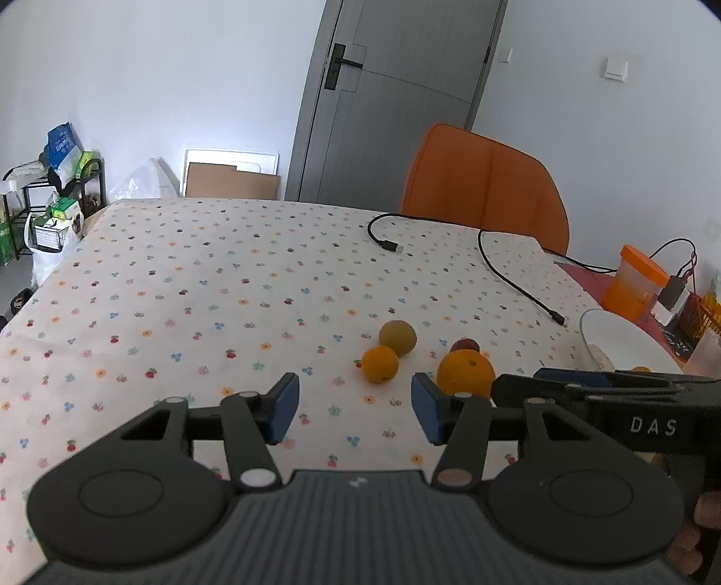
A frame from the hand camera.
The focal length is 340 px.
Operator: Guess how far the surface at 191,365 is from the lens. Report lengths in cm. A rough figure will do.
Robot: 19 centimeters
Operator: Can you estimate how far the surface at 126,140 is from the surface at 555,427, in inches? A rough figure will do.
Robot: 70 inches
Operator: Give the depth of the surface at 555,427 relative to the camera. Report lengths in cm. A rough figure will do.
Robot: 7 centimeters
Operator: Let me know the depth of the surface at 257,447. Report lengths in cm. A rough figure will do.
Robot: 7 centimeters
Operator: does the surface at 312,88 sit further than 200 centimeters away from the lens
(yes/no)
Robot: no
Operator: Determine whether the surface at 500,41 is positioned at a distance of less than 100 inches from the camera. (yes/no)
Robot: yes
